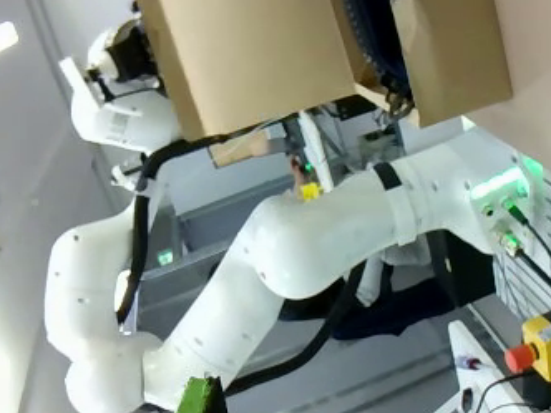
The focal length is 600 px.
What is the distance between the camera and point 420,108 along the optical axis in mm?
461

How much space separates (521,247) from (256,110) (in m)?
0.413

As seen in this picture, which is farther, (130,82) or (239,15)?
(130,82)

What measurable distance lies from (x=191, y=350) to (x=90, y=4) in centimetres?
522.4

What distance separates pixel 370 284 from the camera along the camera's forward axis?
296.4cm

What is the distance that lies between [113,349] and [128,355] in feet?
0.074

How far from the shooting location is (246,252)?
2.604 feet

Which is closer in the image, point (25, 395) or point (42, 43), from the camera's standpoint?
point (25, 395)

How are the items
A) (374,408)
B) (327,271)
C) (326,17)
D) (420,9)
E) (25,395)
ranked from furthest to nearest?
(374,408), (25,395), (327,271), (326,17), (420,9)

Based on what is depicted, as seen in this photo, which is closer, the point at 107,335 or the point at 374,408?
the point at 107,335

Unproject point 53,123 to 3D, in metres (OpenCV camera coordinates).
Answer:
(-1.856, -0.692, 4.807)

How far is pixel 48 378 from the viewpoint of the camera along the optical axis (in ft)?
10.691

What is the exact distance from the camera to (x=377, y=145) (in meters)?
2.663

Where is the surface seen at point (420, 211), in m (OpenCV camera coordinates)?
(0.192, 0.006, 0.788)

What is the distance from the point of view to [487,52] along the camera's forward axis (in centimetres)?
45.1

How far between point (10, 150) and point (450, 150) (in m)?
3.659

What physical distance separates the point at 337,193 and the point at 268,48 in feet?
0.767

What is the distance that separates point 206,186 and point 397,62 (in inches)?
174.55

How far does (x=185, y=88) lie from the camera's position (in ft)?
2.272

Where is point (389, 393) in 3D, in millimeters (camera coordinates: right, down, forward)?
(784, 1324, 4077)

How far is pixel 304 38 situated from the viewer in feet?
2.070

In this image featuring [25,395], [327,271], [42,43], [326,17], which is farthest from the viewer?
[42,43]

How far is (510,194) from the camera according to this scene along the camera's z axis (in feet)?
2.527
